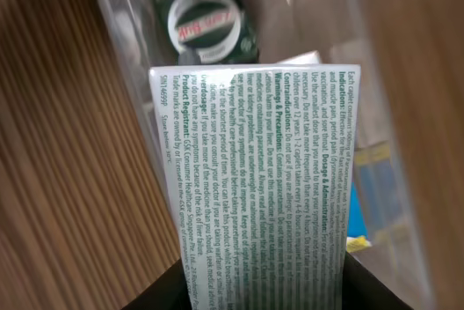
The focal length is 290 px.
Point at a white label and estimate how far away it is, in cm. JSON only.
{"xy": [256, 121], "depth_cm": 6.7}
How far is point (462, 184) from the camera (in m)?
0.28
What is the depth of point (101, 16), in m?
0.24
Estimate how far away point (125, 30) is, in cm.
24.2
